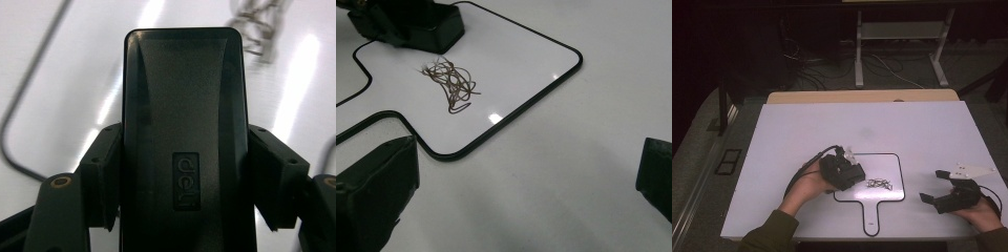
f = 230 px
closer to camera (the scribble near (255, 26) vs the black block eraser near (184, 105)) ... the black block eraser
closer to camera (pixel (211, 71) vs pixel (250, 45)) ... pixel (211, 71)
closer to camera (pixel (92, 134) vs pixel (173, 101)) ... pixel (173, 101)
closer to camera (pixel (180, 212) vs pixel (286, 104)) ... pixel (180, 212)
